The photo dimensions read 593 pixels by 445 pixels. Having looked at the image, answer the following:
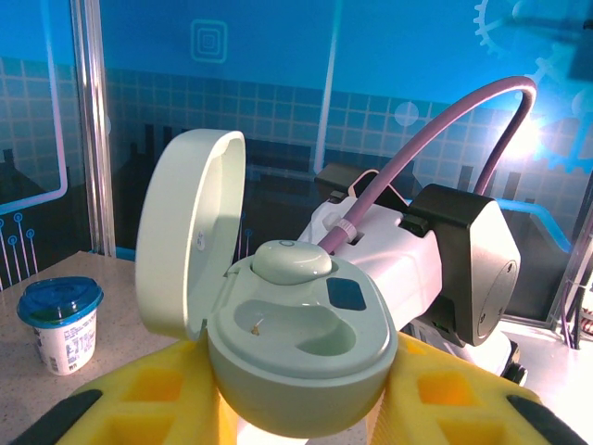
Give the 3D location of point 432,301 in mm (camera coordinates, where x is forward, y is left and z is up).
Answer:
(185, -70, -41)

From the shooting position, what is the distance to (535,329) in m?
0.708

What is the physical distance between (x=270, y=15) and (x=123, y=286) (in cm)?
58.9

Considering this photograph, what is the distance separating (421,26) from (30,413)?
804mm

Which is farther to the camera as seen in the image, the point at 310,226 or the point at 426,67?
the point at 426,67

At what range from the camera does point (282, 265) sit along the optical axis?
0.090m

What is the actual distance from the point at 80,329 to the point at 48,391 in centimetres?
8.3

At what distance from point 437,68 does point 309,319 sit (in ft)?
2.225

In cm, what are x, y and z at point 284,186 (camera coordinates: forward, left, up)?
(75.8, 2.4, 7.4)

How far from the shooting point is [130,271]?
76.8cm

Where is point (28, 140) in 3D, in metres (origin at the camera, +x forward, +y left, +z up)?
(0.659, 0.495, 0.150)

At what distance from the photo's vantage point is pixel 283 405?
0.063 meters

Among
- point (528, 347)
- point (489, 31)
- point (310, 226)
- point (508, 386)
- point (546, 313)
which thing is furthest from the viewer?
point (546, 313)

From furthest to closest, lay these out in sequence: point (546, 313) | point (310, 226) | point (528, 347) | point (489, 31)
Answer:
point (546, 313) → point (528, 347) → point (489, 31) → point (310, 226)

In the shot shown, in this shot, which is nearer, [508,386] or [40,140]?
[508,386]

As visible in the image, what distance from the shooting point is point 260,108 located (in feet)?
2.359

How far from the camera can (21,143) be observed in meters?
0.648

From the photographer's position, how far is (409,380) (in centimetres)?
6.7

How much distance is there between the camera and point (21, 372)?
48.3 cm

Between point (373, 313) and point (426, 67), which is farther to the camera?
point (426, 67)

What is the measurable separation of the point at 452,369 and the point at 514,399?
11 millimetres

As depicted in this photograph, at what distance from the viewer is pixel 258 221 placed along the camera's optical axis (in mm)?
793

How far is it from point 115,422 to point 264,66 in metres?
0.719
